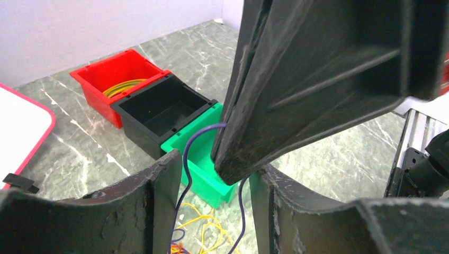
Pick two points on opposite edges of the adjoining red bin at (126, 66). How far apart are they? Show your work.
Physical size ~ 15.5 cm
Edges: (90, 106), (138, 53)
Size in pixels = sqrt((138 - 90)**2 + (106 - 53)**2) = 72 px
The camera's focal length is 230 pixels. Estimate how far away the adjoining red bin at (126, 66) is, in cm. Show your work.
Distance from the camera = focal length * physical size / size in pixels = 230 * 15.5 / 72 = 49.5 cm
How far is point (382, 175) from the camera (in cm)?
46.8
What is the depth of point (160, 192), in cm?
10.4
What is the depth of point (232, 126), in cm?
8.5
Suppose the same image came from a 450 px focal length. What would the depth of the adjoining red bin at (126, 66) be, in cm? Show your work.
Distance from the camera = focal length * physical size / size in pixels = 450 * 15.5 / 72 = 96.9 cm
